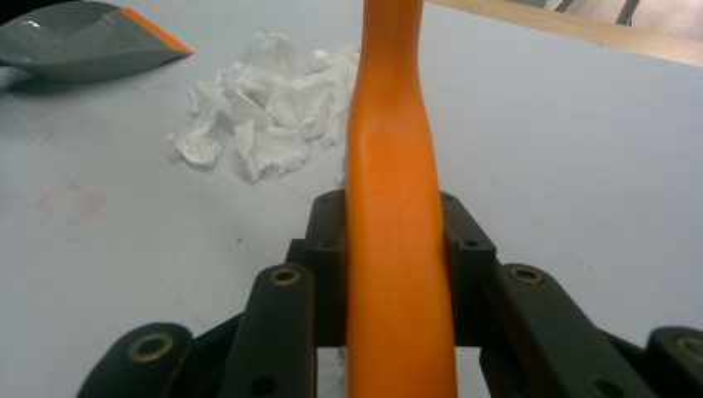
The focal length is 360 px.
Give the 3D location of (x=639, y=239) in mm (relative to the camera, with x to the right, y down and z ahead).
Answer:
(160, 23, 198)

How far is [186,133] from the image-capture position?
263mm

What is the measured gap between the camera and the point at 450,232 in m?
0.081

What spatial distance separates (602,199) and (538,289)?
0.633ft

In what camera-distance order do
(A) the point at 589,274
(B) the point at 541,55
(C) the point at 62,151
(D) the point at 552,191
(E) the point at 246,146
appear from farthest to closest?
(B) the point at 541,55, (C) the point at 62,151, (E) the point at 246,146, (D) the point at 552,191, (A) the point at 589,274

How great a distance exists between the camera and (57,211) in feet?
0.787

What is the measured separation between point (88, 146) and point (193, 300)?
181 millimetres

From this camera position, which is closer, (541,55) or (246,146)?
(246,146)

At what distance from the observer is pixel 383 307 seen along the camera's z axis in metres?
0.074

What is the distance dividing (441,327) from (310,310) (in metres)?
0.029

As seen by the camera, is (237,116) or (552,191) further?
(237,116)

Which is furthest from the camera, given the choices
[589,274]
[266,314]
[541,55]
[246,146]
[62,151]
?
[541,55]

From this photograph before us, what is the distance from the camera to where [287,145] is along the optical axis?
0.256 metres

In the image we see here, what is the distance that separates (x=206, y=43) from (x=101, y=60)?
10.0cm

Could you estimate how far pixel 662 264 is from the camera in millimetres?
188

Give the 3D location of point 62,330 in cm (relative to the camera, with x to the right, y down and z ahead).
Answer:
(-15.0, 6.9, 18.6)

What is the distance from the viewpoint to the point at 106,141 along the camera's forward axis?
286 mm

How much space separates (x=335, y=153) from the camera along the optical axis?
0.850 feet

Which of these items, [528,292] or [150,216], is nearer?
[528,292]

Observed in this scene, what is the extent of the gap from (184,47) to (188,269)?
27.5cm

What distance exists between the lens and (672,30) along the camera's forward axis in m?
1.569

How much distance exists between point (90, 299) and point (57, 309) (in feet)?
0.055

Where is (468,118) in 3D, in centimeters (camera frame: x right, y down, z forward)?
(9.0, -6.1, 27.6)
